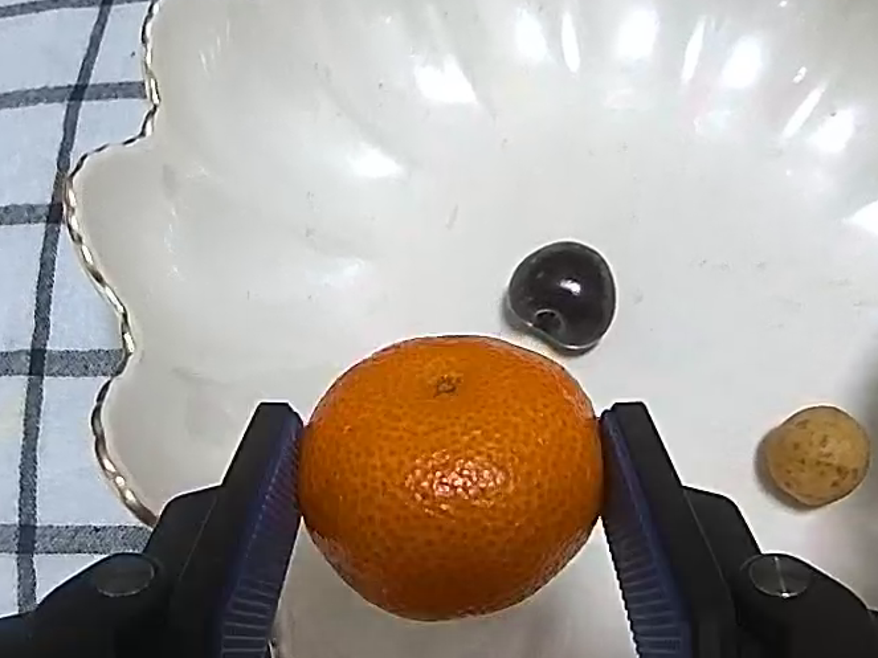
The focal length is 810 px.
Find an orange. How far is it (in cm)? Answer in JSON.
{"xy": [446, 465], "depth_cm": 10.0}
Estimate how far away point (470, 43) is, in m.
0.265
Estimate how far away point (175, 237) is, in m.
0.186
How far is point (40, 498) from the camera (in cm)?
18.6
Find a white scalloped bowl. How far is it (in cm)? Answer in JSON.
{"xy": [800, 167], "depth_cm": 25.8}
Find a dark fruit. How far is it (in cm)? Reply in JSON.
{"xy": [558, 298], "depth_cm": 20.4}
